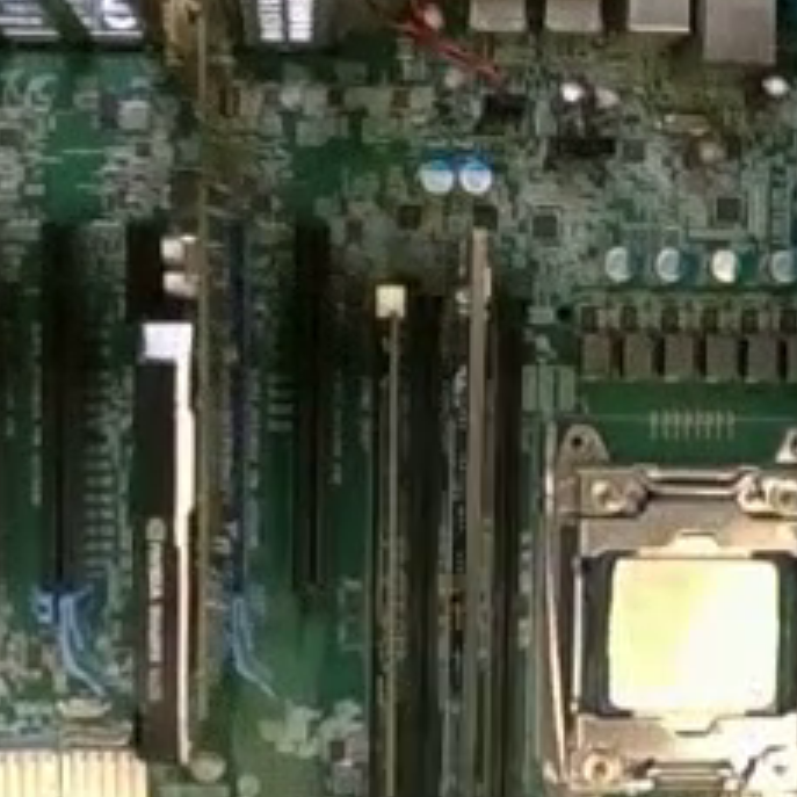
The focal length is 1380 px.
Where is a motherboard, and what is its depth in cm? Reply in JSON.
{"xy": [405, 422], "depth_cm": 33.8}
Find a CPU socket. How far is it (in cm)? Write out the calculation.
Pixel: (676, 589)
Edge pixels: (680, 469), (686, 789)
Size in the image = √((686 - 680)² + (789 - 469)²) = 320 px
Physical size ≈ 8.1 cm
Distance = focal length × physical size / size in the image = 1380 × 8.1 / 320 = 34.9 cm
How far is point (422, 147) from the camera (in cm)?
33.9
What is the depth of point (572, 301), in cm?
34.2
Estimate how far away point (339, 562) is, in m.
0.344
